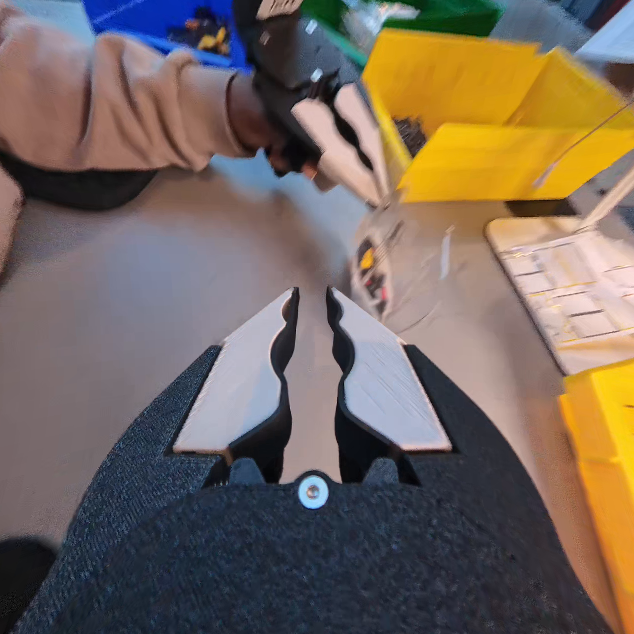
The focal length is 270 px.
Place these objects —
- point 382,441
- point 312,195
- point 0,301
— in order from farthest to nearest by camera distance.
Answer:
point 312,195 → point 0,301 → point 382,441

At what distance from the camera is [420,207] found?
35.5 centimetres

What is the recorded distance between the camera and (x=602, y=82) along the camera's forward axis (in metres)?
0.348

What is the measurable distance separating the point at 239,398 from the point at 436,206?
377mm

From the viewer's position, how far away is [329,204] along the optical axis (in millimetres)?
337

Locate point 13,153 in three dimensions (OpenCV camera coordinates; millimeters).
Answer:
(-300, -161, 265)

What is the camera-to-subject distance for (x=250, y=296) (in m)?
0.264

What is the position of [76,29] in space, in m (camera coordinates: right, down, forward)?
(-0.399, -0.477, 0.447)

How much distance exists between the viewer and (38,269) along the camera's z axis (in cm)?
24.9

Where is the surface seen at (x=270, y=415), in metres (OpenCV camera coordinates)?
(-0.012, 0.026, 0.070)

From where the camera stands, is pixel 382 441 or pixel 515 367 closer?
pixel 382 441

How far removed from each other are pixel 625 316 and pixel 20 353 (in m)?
0.566

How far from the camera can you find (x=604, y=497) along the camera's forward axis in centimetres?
18.8

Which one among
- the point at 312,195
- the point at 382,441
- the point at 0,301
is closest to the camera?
the point at 382,441

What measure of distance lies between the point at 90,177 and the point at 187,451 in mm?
351

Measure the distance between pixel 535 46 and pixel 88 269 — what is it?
644 millimetres

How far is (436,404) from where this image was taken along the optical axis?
7.4 centimetres

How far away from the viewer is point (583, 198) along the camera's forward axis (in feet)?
1.346

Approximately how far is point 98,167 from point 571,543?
53.4 centimetres

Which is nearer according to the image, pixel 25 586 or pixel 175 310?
pixel 25 586

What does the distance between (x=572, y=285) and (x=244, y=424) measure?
391 mm

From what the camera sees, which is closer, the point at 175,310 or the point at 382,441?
the point at 382,441

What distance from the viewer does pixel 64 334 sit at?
0.225 metres
